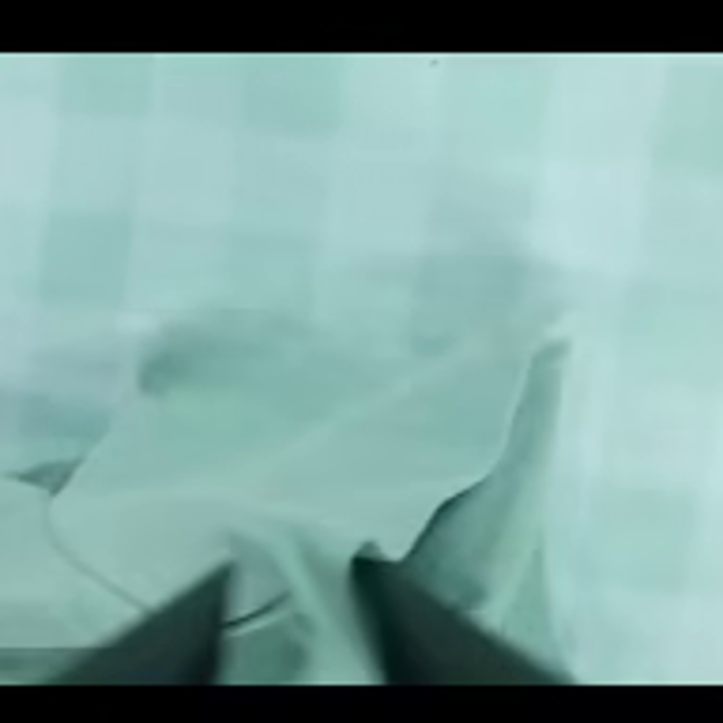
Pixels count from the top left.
Looking at this photo, what's the depth of the spot at pixel (x=608, y=359)? Roughly is fine. Spell it out.
thirty-three centimetres
I'd like the distance from the camera to the spot at pixel (x=144, y=99). Roughly is fine. Spell it out.
thirty-four centimetres
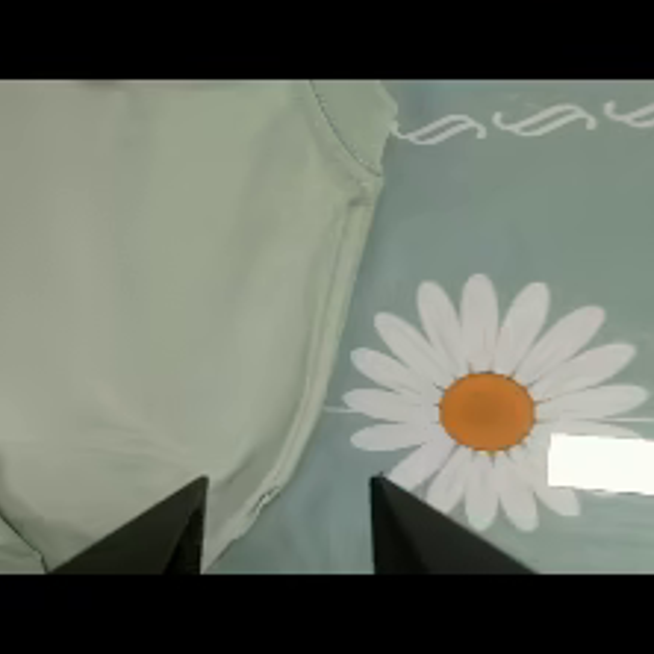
Looking at this photo, what's the depth of the spot at pixel (x=195, y=446)? Roughly is fine. Spell it out.
thirty-four centimetres
I'd like the distance from the camera to the spot at pixel (x=104, y=160). Roughly is fine. Spell it out.
twenty-eight centimetres
